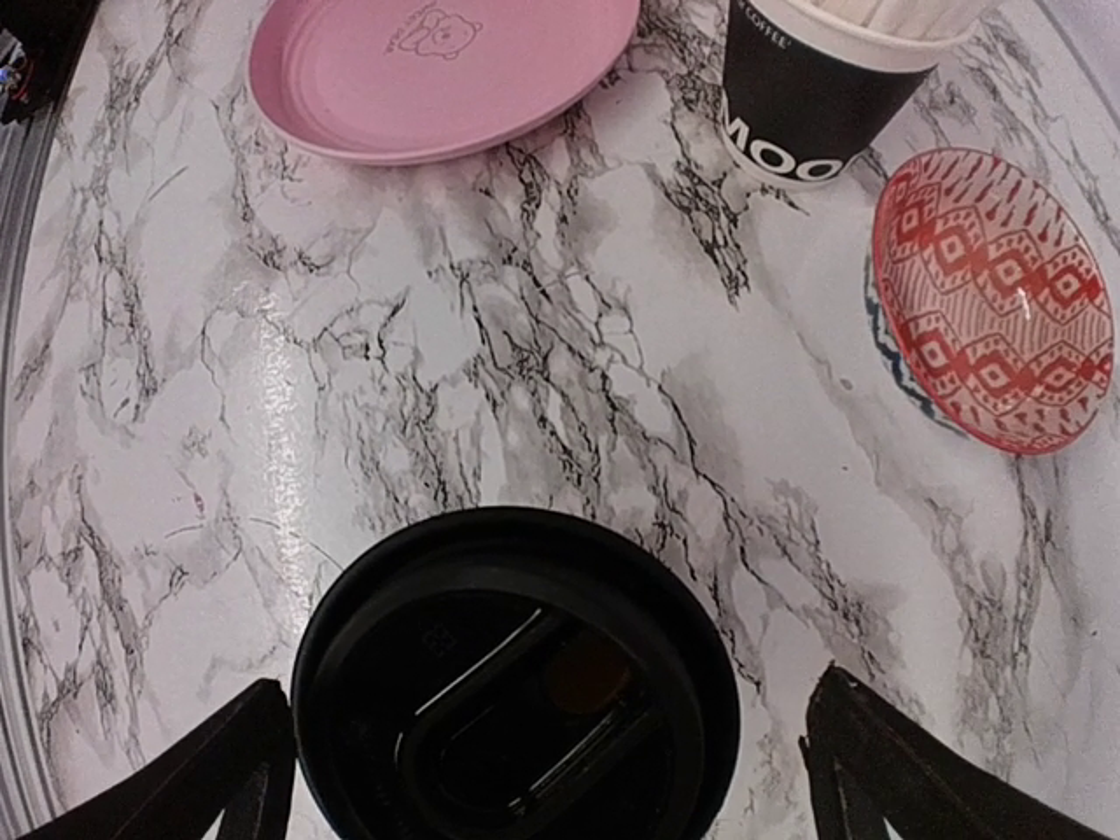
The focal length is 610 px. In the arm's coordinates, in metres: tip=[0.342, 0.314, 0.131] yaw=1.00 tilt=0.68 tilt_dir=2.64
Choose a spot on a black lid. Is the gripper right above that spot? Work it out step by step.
Black lid: pixel (511, 678)
Going straight down, the gripper lands at: (552, 719)
Error right in the picture ≈ -0.006 m
Error up in the picture ≈ 0.008 m
Picture right, in the arm's axes = (cos(yaw), sin(yaw)) = (cos(1.00), sin(1.00)) = (0.540, 0.841)
Picture up, in the arm's axes = (-sin(yaw), cos(yaw)) = (-0.841, 0.540)
Move = error right × picture right + error up × picture up = -0.006 × (0.540, 0.841) + 0.008 × (-0.841, 0.540) = (-0.010, -0.001) m
New position = tip + move = (0.342, 0.314) + (-0.010, -0.001) = (0.332, 0.313) m
Length of the move = √((-0.010)² + (-0.001)²) = 0.010 m
Lined up (within 0.02 m)? 0.010 < 0.02, so yes
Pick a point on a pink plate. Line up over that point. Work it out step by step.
Pink plate: pixel (391, 83)
Going straight down, the gripper lands at: (552, 719)
Error right in the picture ≈ -0.081 m
Error up in the picture ≈ 0.246 m
Picture right, in the arm's axes = (cos(yaw), sin(yaw)) = (cos(1.00), sin(1.00)) = (0.540, 0.841)
Picture up, in the arm's axes = (-sin(yaw), cos(yaw)) = (-0.841, 0.540)
Move = error right × picture right + error up × picture up = -0.081 × (0.540, 0.841) + 0.246 × (-0.841, 0.540) = (-0.251, 0.065) m
New position = tip + move = (0.342, 0.314) + (-0.251, 0.065) = (0.091, 0.379) m
Length of the move = √((-0.251)² + 0.065²) = 0.259 m
Already lined up (within 0.02 m)? 0.259 ≥ 0.02, so no
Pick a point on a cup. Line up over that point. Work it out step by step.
Cup: pixel (814, 83)
Going straight down, the gripper lands at: (552, 719)
Error right in the picture ≈ 0.086 m
Error up in the picture ≈ 0.171 m
Picture right, in the arm's axes = (cos(yaw), sin(yaw)) = (cos(1.00), sin(1.00)) = (0.540, 0.841)
Picture up, in the arm's axes = (-sin(yaw), cos(yaw)) = (-0.841, 0.540)
Move = error right × picture right + error up × picture up = 0.086 × (0.540, 0.841) + 0.171 × (-0.841, 0.540) = (-0.097, 0.165) m
New position = tip + move = (0.342, 0.314) + (-0.097, 0.165) = (0.245, 0.479) m
Length of the move = √((-0.097)² + 0.165²) = 0.191 m
Already lined up (within 0.02 m)? 0.191 ≥ 0.02, so no
